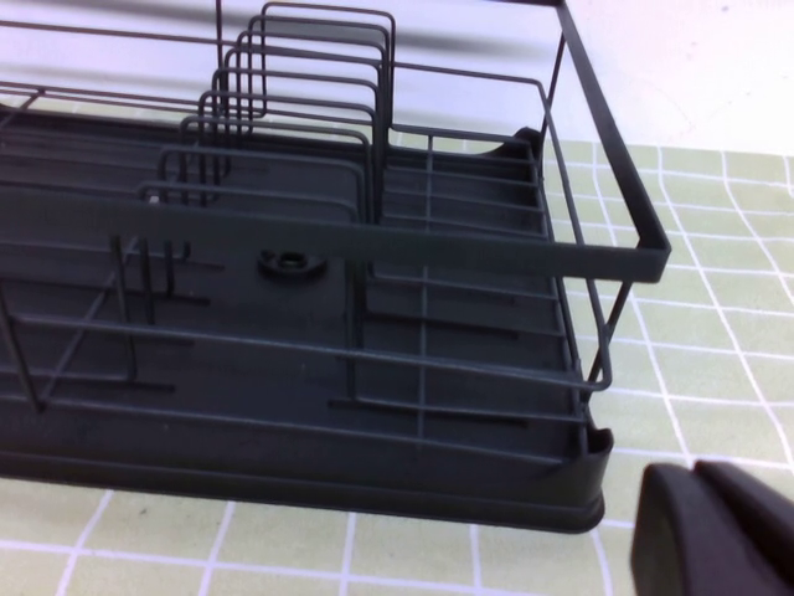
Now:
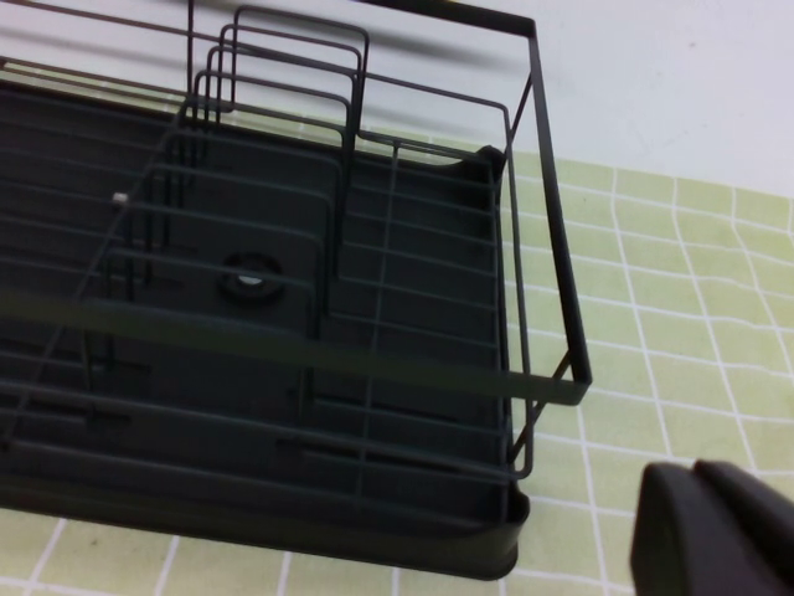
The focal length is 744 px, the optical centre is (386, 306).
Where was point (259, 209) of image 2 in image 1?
[297, 201]
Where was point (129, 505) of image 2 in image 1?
[179, 468]
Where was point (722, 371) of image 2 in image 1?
out of view
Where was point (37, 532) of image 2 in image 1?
[83, 503]
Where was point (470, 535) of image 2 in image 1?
[553, 473]
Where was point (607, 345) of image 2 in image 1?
[676, 305]
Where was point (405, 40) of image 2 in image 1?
[430, 35]
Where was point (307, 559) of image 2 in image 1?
[374, 518]
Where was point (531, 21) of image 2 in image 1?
out of view
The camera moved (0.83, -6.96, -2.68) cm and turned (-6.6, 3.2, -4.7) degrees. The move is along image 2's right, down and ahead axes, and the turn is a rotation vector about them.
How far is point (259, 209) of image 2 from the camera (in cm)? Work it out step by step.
Match in image 1: (297, 201)
Lens distortion: small
Without the rotation = (297, 201) rotated by (6.6, -3.2, 4.7) degrees = (265, 102)
Parallax in y = 102 - 209 = -107 px
Pixels from centre = 102 - 306 = -204 px
Depth = (focal length * move down - pixels from centre * move ahead) / parallax = (744 * (-6.96) - (-204) * (-2.68)) / (-107) = (-5178.24 - 546.72) / (-107) = -5724.96 / (-107) = 53.5 cm
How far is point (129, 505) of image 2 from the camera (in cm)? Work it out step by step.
Match in image 1: (179, 468)
Lens distortion: small
Without the rotation = (179, 468) rotated by (6.6, -3.2, 4.7) degrees = (128, 363)
Parallax in y = 363 - 505 = -142 px
Pixels from centre = 363 - 306 = 57 px
Depth = (focal length * move down - pixels from centre * move ahead) / parallax = (744 * (-6.96) - 57 * (-2.68)) / (-142) = (-5178.24 - (-152.76)) / (-142) = -5025.48 / (-142) = 35.4 cm
